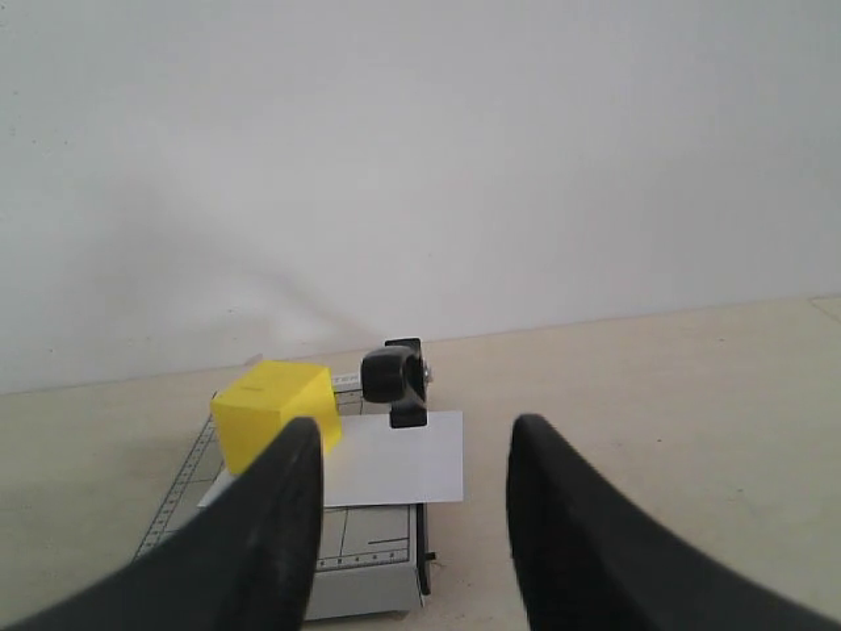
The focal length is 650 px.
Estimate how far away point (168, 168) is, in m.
0.63
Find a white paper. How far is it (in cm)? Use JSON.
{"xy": [381, 466], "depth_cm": 45.6}
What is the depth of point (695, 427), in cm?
51.1
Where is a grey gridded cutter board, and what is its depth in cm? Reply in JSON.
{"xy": [365, 571], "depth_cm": 36.9}
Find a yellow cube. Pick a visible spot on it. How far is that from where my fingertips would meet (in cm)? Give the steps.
Where the fingertips would meet: at (415, 459), depth ≈ 12.0 cm
Yellow cube: at (276, 393), depth ≈ 44.6 cm
Forward = object depth - fingertip depth = 44.6 - 12.0 = 32.6 cm
Right of the fingertips ≈ -9.7 cm
Down from the fingertips ≈ 4.1 cm
Straight-line distance = sqrt(forward^2 + right^2 + down^2) = sqrt(32.6^2 + (-9.7)^2 + 4.1^2) = 34.3 cm
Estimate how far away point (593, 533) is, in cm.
7.9
